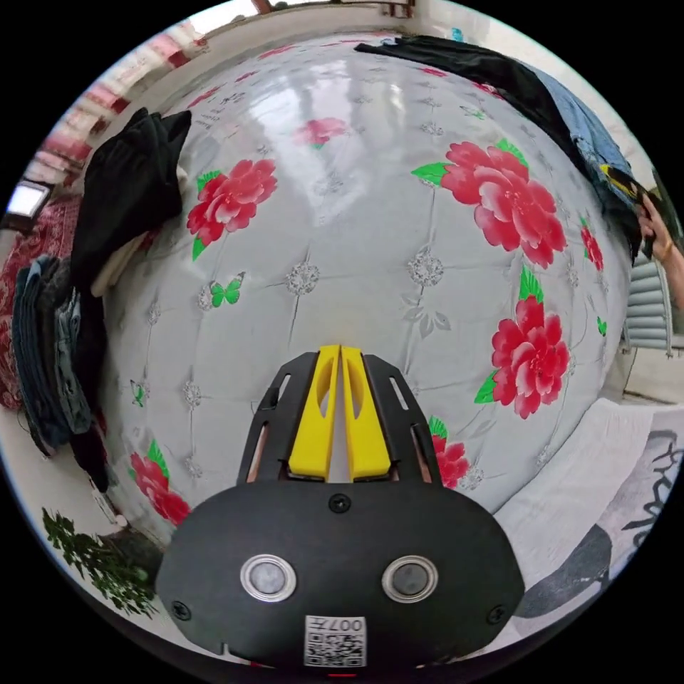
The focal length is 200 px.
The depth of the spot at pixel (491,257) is 0.17 m.
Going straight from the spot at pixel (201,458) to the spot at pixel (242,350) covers 0.18 m.
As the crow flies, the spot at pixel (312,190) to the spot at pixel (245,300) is 0.15 m.
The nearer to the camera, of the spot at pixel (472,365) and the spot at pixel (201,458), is the spot at pixel (472,365).
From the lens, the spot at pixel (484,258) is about 0.17 m away.
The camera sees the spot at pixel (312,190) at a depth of 0.19 m.
